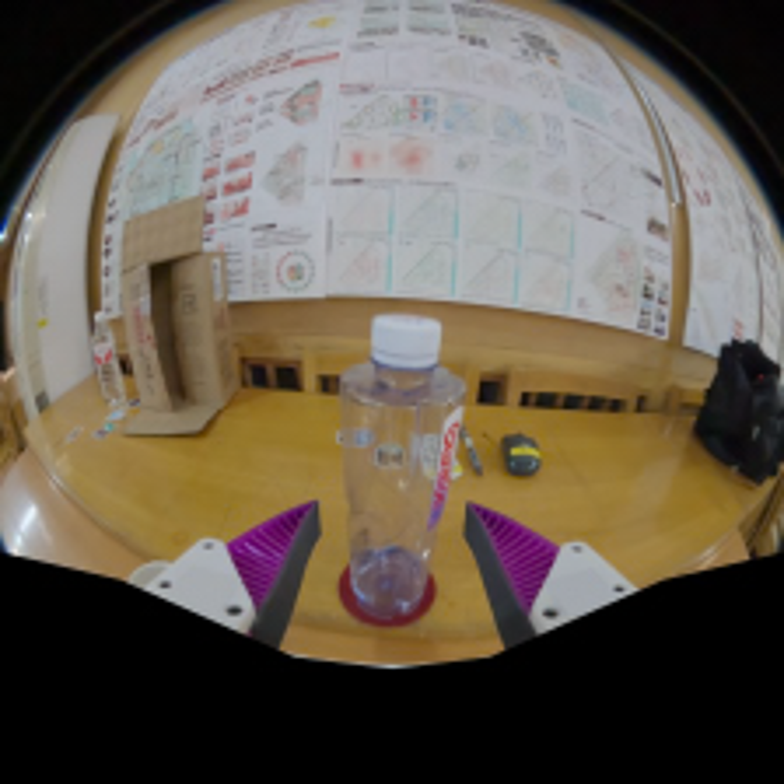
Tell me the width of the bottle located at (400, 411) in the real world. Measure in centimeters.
5.4

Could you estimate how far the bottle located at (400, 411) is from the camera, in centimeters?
13.0

